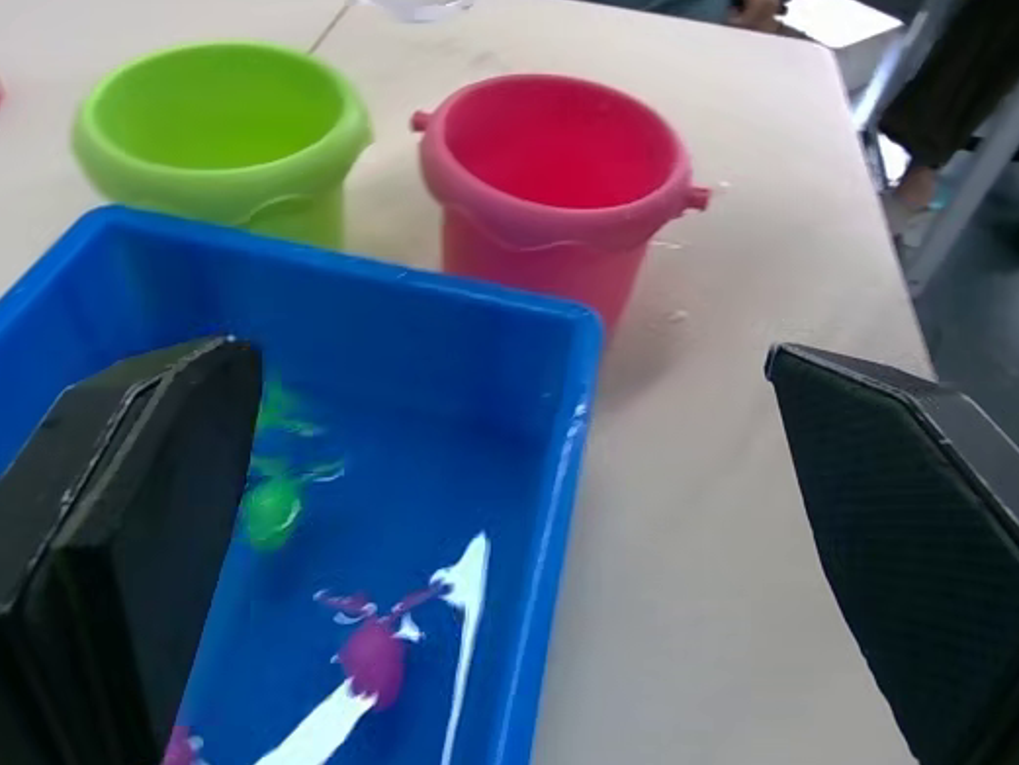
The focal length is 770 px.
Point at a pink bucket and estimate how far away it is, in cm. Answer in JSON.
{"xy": [546, 220], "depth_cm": 29.1}
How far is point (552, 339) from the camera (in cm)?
26.1
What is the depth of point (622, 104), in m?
0.354
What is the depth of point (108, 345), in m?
0.285
